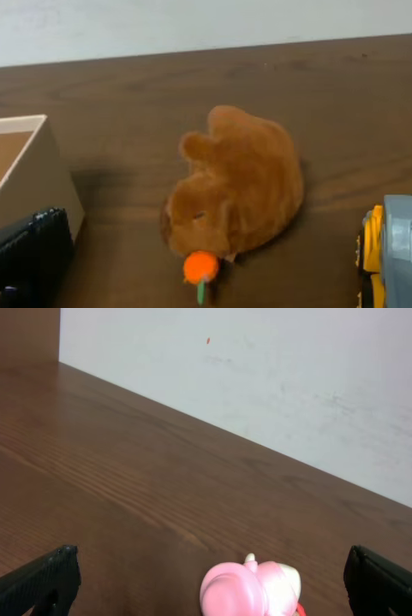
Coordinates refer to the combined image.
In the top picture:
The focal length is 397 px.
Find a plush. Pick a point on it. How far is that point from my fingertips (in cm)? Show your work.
Where the fingertips would meet: at (250, 241), depth ≈ 9.5 cm
Plush: at (239, 183), depth ≈ 26.2 cm
Ahead = object depth − fingertip depth = 26.2 − 9.5 = 16.7 cm
Right of the fingertips ≈ -0.8 cm
Down from the fingertips ≈ 2.2 cm
Total distance = √(ahead² + right² + down²) = √(16.7² + (-0.8)² + 2.2²) = 16.9 cm
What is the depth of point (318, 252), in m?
0.289
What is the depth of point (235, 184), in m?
0.261
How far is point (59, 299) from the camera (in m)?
0.270
